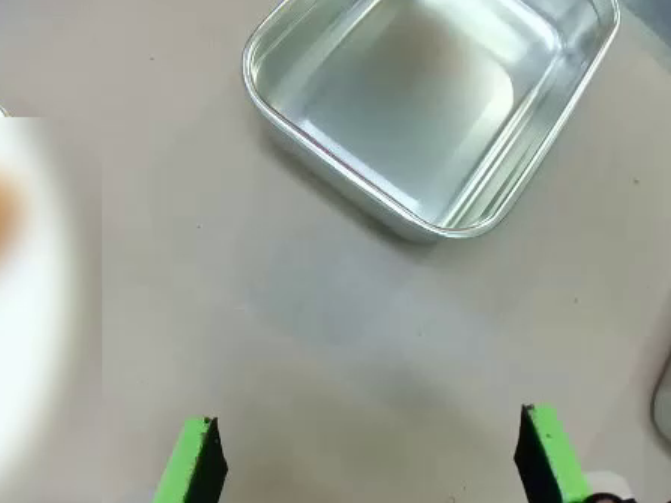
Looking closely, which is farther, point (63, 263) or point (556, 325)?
point (556, 325)

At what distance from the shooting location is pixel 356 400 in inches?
9.73

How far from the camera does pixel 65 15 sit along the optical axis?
0.858ft

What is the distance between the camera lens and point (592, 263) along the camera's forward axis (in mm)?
273

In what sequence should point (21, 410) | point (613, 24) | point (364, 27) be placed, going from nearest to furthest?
point (21, 410)
point (613, 24)
point (364, 27)

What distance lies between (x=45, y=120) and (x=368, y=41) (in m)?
0.177

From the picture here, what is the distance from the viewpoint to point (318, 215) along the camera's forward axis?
0.852 feet

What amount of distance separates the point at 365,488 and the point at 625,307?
6.78 inches

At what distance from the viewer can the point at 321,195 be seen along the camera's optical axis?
26.1 centimetres

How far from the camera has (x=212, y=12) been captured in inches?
10.67

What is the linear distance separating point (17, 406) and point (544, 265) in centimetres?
27.2

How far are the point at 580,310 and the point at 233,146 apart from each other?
199 mm

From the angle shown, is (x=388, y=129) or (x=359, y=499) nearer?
(x=359, y=499)

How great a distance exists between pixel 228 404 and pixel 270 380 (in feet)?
0.075

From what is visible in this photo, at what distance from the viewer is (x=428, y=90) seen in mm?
278

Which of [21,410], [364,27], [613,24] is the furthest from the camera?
[364,27]

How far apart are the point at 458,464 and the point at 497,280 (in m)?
0.095

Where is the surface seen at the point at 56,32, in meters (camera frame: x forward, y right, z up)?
(0.259, -0.156, 0.125)

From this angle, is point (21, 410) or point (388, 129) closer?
point (21, 410)

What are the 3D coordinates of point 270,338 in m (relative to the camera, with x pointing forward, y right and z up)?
(0.247, -0.030, -0.040)

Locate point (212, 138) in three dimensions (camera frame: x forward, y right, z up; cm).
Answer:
(26.0, -6.1, 5.6)

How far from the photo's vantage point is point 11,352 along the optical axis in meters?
0.221

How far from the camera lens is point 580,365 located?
26.3 cm
